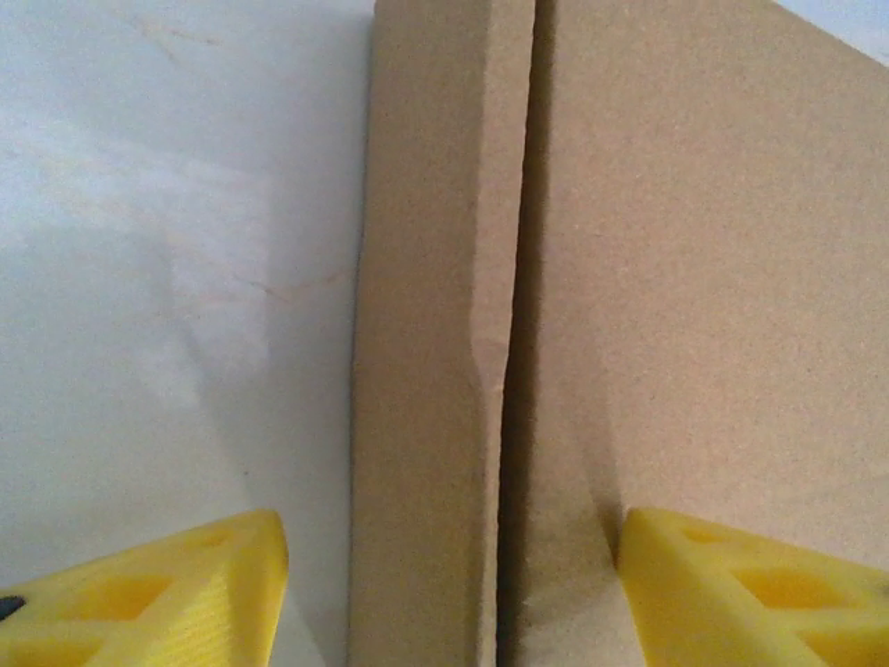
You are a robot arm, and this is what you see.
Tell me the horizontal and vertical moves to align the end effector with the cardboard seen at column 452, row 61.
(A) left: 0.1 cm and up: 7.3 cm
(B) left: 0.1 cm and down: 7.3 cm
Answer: (A)
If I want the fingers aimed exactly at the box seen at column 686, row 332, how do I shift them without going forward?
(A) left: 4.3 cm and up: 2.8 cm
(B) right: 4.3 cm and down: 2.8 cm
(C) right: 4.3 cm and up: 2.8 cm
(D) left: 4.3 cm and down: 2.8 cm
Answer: (C)
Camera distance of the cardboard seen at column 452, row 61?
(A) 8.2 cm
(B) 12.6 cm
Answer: (A)
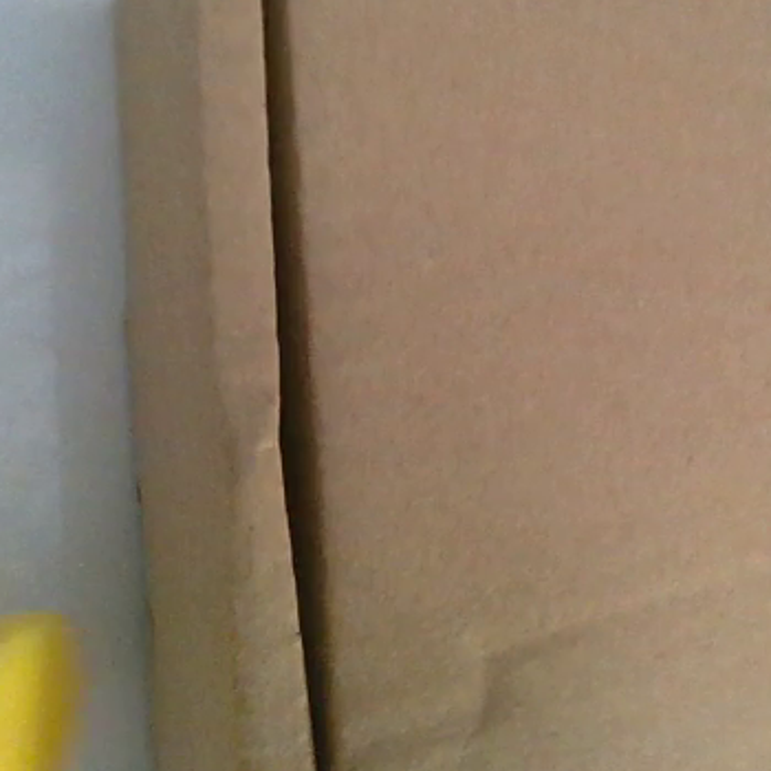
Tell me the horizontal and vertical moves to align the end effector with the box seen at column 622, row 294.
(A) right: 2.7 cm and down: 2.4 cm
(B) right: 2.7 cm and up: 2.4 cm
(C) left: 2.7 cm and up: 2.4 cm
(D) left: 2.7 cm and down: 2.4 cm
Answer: (B)
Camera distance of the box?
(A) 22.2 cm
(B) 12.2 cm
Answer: (B)
